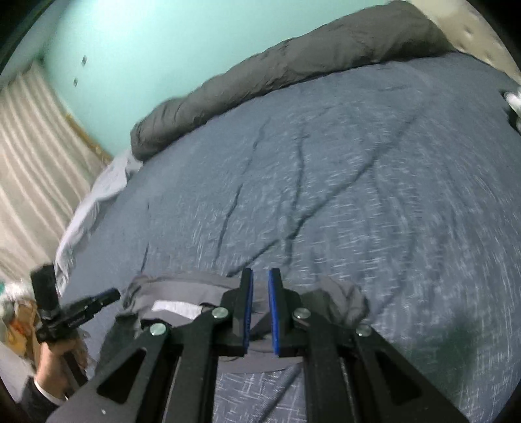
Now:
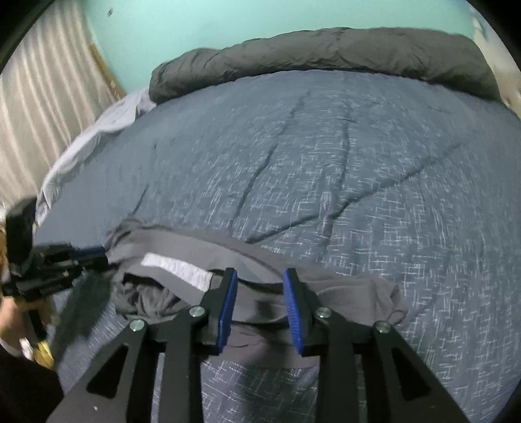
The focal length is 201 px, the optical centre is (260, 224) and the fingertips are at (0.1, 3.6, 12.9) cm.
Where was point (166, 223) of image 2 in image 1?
[167, 274]
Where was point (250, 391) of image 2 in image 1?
[243, 394]
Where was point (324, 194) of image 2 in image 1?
[281, 220]
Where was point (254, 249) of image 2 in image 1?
[233, 281]
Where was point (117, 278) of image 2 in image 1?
[137, 325]
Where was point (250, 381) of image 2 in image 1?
[242, 385]
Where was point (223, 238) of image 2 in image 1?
[209, 277]
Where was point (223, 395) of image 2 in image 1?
[224, 400]
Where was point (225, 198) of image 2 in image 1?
[207, 243]
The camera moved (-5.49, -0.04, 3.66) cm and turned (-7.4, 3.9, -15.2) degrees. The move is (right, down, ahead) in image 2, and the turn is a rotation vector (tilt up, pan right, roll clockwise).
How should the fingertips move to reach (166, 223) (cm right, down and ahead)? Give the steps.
Same point in image 1: (167, 274)
Lens distortion: too large to triangulate
Depth by eye: about 25.6 cm
Right of the camera: about -13.0 cm
Down from the camera: about -0.1 cm
From the fingertips = (right, down, depth) - fingertips = (-13.0, -0.1, 25.6) - (0.1, 3.6, 12.9) = (-13.1, -3.7, 12.7) cm
Between the fingers? no
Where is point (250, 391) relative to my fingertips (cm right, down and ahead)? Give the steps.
Same point in image 1: (243, 394)
Lens distortion: too large to triangulate
Depth by eye: about 11.3 cm
Right of the camera: about -0.8 cm
Down from the camera: about 12.7 cm
From the fingertips = (right, down, depth) - fingertips = (-0.8, 12.7, 11.3) - (0.1, 3.6, 12.9) = (-0.9, 9.1, -1.6) cm
Between the fingers? no
